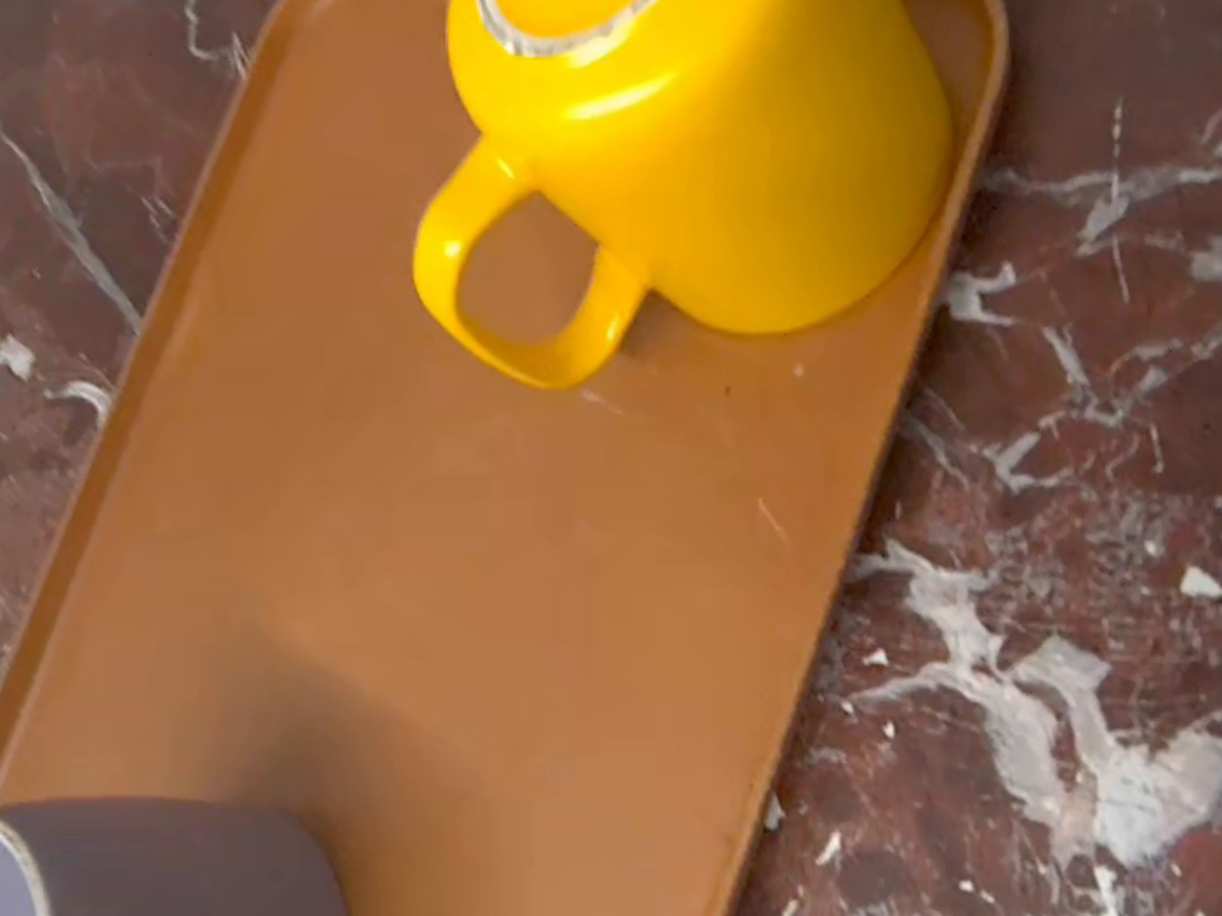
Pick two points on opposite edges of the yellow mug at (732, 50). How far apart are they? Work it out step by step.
Physical size ≈ 9.0 cm
Opposite edges: (470, 116), (905, 7)
Size in the image = √((905 − 470)² + (116 − 7)²) = 448 px
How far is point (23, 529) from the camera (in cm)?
46.0
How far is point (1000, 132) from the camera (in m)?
0.27
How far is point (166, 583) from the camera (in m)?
0.39
